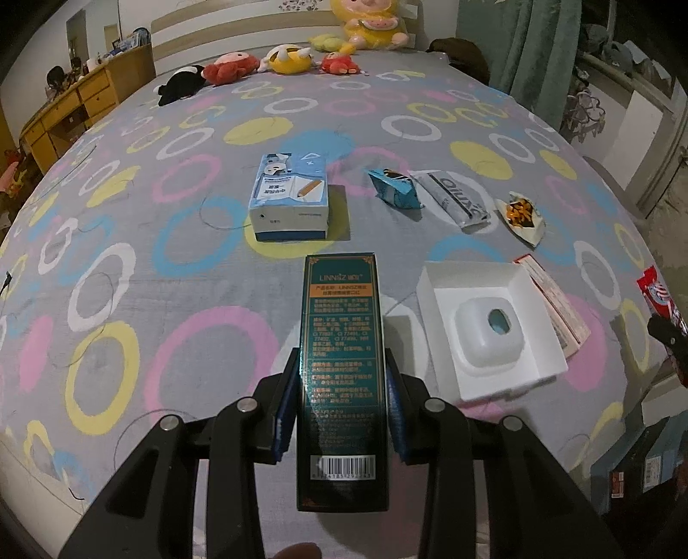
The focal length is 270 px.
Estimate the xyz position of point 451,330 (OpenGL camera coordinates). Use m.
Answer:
(0.080, -0.030, -0.179)

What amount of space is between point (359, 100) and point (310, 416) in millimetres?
558

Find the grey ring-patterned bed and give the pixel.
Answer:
(172,301)

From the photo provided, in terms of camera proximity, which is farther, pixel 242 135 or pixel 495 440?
pixel 242 135

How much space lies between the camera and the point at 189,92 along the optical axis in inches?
22.28

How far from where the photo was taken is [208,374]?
15.8 centimetres

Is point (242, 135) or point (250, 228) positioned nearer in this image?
point (250, 228)

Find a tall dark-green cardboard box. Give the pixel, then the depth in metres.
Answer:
(342, 366), 0.101 metres

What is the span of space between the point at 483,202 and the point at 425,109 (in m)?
0.311

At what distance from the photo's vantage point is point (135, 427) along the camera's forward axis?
0.129 meters

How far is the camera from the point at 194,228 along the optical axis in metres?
0.230

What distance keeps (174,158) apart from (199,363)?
0.341 metres

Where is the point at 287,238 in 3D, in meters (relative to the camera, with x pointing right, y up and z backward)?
(-0.047, 0.043, -0.223)

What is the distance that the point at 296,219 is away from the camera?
0.675 ft

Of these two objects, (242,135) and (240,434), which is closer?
(240,434)

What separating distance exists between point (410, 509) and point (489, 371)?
4.37 inches

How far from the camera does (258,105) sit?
0.423 metres

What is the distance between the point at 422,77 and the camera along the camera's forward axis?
0.641 m

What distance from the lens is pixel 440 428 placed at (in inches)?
2.55
